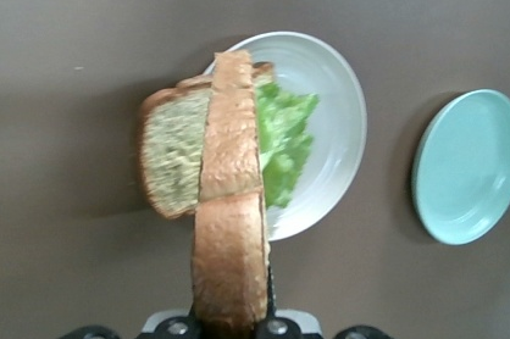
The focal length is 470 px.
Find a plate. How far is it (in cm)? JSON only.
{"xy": [467, 167], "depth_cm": 61.3}
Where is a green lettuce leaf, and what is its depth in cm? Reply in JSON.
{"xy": [283, 112], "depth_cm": 42.0}
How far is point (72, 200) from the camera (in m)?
0.382
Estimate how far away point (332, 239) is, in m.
0.526
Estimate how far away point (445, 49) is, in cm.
56.6
